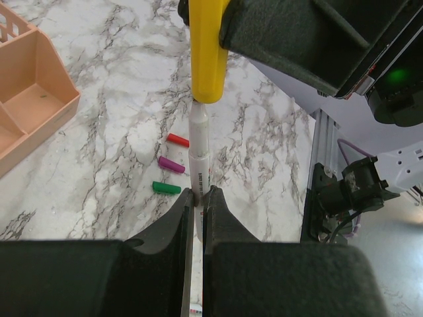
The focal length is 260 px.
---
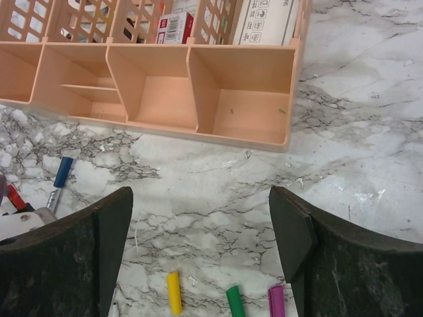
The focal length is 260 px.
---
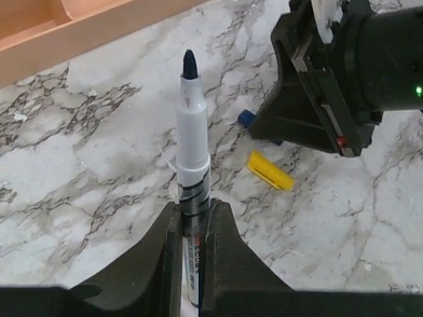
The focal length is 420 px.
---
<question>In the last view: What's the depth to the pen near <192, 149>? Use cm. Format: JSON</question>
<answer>{"value_cm": 11.4}</answer>
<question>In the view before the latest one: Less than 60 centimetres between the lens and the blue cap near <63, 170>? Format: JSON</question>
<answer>{"value": true}</answer>
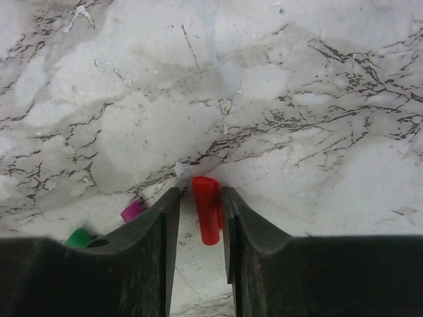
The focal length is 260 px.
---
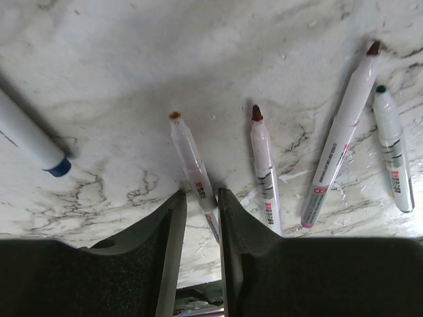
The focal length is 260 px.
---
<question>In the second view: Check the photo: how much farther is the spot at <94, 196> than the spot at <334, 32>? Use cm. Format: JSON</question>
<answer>{"value_cm": 6.2}</answer>
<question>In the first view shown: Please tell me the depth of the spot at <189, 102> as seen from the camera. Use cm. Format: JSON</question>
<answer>{"value_cm": 47.3}</answer>
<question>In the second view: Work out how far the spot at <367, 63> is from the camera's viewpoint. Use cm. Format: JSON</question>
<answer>{"value_cm": 24.6}</answer>
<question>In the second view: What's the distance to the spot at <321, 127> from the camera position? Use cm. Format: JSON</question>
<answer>{"value_cm": 25.1}</answer>
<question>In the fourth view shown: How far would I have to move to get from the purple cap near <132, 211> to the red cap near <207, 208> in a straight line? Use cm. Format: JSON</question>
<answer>{"value_cm": 4.3}</answer>
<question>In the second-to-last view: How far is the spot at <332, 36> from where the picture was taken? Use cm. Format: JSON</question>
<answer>{"value_cm": 12.5}</answer>
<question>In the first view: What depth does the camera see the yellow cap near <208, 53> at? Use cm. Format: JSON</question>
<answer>{"value_cm": 7.1}</answer>
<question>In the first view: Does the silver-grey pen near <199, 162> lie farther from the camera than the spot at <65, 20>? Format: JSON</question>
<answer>{"value": false}</answer>
